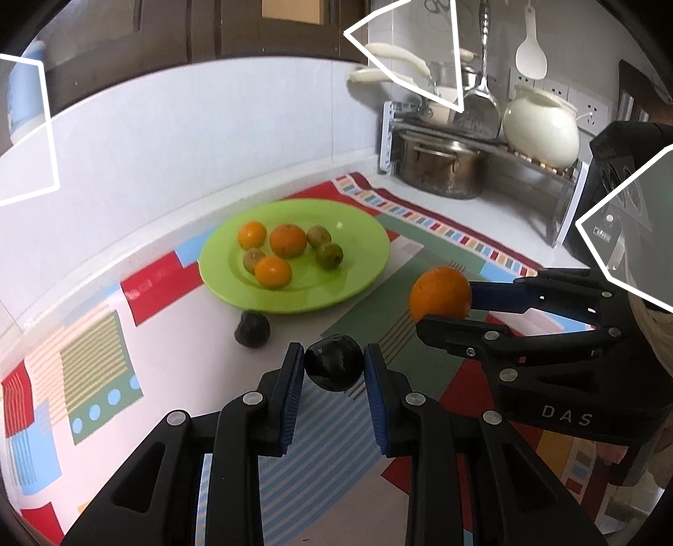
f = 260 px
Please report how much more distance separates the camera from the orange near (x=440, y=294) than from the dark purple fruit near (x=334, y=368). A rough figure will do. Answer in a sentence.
I'd say 0.03 m.
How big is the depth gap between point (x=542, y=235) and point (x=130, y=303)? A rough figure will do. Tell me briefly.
Approximately 0.13 m.
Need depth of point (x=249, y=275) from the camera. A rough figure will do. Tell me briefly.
Close to 0.26 m.
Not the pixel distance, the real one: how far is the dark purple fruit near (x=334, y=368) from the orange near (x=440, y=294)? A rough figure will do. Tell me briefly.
Roughly 0.07 m in a straight line.
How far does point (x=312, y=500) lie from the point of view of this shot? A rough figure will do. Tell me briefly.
About 0.12 m from the camera.
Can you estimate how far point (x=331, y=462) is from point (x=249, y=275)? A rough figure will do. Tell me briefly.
Around 0.19 m, point to point.
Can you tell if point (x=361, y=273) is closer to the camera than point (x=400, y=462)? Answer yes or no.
No
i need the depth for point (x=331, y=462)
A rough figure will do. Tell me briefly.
Close to 0.14 m.
